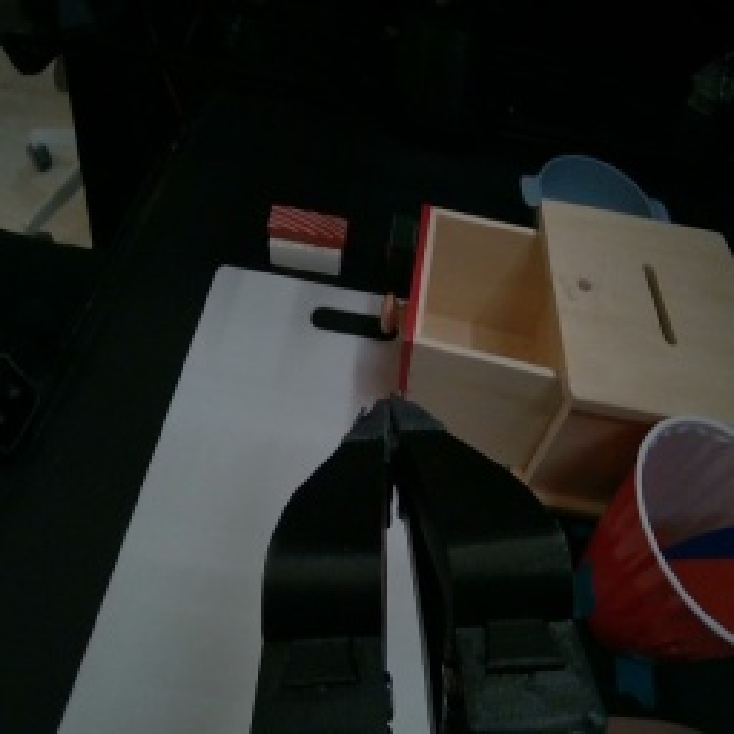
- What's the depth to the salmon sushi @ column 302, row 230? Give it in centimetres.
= 43.3
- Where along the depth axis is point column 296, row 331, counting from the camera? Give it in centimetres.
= 41.6
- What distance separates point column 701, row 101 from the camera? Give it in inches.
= 22.6
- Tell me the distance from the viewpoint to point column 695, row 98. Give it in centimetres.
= 57.7
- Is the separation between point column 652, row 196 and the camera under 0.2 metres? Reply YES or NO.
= NO
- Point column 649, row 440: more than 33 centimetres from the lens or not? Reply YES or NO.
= NO
